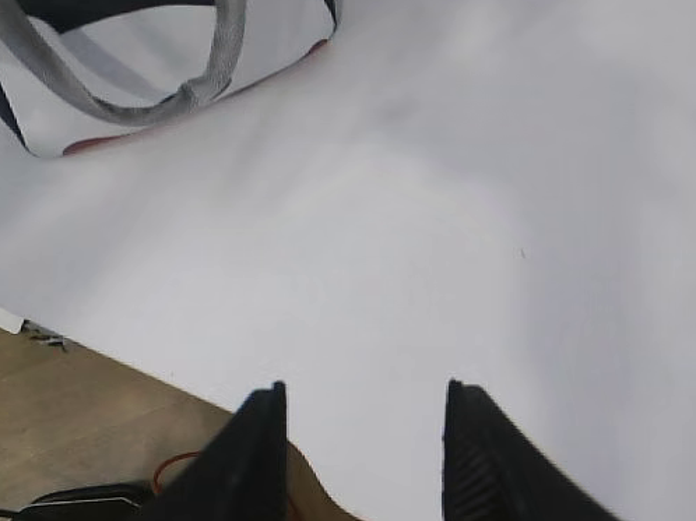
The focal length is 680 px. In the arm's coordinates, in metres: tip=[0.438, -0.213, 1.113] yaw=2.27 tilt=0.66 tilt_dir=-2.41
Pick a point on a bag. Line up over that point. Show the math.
Bag: pixel (81, 62)
Where the gripper would land: (368, 444)
Error right in the picture ≈ -0.146 m
Error up in the picture ≈ 0.197 m
Picture right, in the arm's axes = (cos(yaw), sin(yaw)) = (cos(2.27), sin(2.27)) = (-0.644, 0.765)
Picture up, in the arm's axes = (-sin(yaw), cos(yaw)) = (-0.765, -0.644)
Move = error right · picture right + error up · picture up = -0.146 · (-0.644, 0.765) + 0.197 · (-0.765, -0.644) = (-0.057, -0.239) m
Goal = tip + move = (0.438, -0.213) + (-0.057, -0.239) = (0.381, -0.452) m
Length of the move = √((-0.057)² + (-0.239)²) = 0.246 m
Lined up to begin with (within 0.02 m)? 0.246 ≥ 0.02, so no
